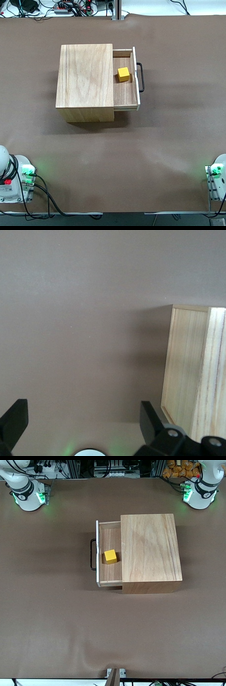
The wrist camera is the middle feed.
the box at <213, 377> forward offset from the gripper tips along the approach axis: 9.2in
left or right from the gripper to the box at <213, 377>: right
